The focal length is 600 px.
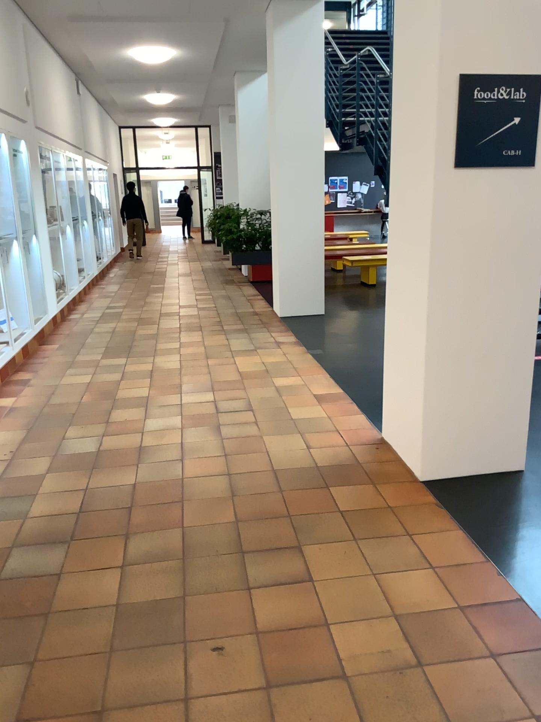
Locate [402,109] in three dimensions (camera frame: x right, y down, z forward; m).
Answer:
(0.66, -1.20, 2.95)

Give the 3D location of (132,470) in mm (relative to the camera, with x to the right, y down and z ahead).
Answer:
(-775, 667, 3377)

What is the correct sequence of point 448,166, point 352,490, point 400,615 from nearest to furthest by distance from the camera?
point 400,615 < point 448,166 < point 352,490

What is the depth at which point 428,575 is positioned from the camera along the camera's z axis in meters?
2.39

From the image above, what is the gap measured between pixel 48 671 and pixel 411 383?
2.18m

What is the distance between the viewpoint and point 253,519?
2848 millimetres

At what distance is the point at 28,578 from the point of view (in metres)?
2.45

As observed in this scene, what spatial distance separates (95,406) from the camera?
450 cm

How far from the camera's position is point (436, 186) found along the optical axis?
282 centimetres

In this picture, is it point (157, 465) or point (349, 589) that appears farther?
point (157, 465)

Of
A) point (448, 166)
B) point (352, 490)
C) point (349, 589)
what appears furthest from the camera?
point (352, 490)

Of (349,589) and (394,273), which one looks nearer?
(349,589)

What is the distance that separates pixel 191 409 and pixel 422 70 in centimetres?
264

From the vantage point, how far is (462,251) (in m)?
2.90

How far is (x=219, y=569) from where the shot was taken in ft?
8.10

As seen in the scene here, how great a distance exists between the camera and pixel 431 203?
2.86 m

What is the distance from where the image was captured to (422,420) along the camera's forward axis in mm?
3100

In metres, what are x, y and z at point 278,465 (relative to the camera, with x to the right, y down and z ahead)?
(0.06, 0.64, 3.40)

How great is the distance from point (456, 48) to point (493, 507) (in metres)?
2.15

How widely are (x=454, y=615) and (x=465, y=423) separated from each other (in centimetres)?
120

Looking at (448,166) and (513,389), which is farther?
(513,389)

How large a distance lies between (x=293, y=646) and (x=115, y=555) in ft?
3.07

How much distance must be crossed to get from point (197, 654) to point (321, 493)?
1215 mm
